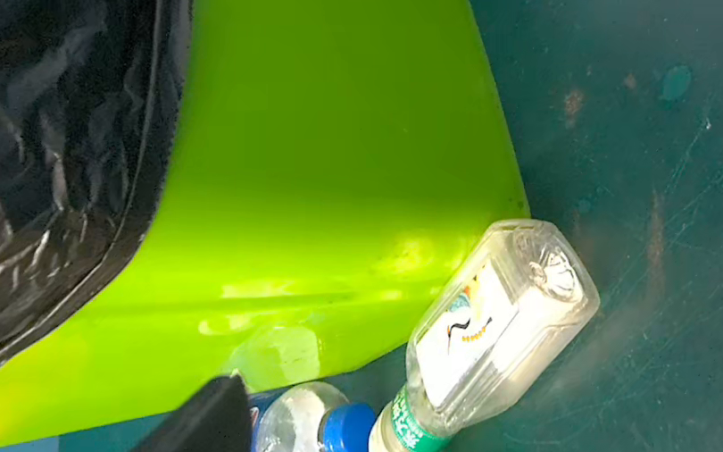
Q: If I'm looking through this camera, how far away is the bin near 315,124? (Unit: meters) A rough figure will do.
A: Close to 0.28 meters.
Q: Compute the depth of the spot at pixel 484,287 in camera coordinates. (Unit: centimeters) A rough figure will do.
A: The spot at pixel 484,287 sits about 31 centimeters away.
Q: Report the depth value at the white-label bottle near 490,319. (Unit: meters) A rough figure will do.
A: That's 0.31 meters.
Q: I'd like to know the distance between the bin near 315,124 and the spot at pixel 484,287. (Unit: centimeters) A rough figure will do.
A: Best guess: 11 centimeters.
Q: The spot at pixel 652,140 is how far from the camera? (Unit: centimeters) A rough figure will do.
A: 30 centimeters.
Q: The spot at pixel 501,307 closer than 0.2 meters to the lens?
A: No
